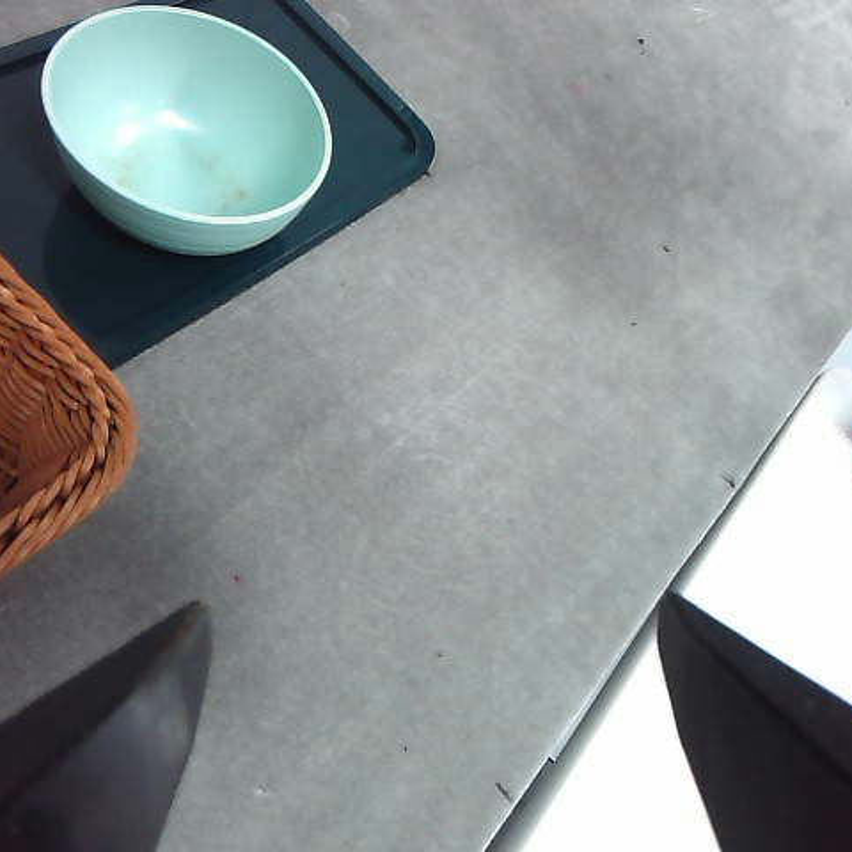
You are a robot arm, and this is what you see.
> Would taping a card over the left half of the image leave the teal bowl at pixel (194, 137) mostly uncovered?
no
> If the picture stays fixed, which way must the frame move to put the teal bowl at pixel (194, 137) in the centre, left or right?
left
